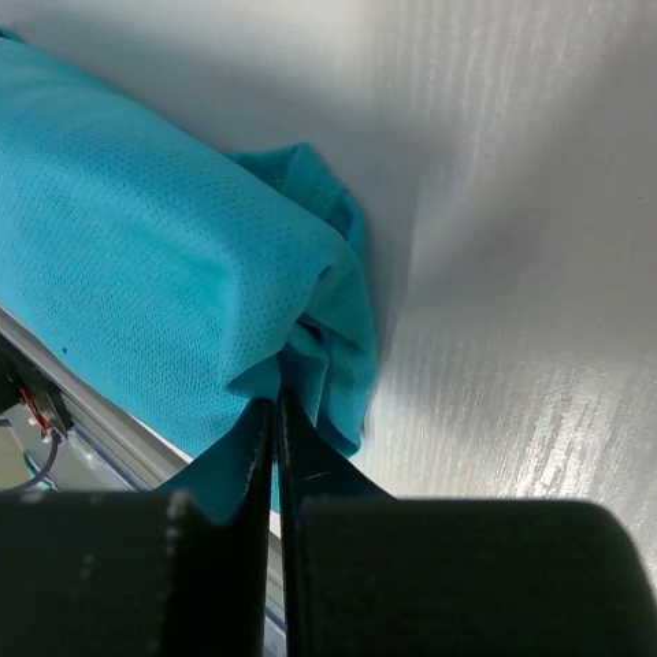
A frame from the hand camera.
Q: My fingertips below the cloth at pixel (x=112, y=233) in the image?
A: yes
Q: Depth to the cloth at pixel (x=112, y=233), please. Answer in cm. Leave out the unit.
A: 13.9
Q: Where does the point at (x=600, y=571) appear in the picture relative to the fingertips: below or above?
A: below
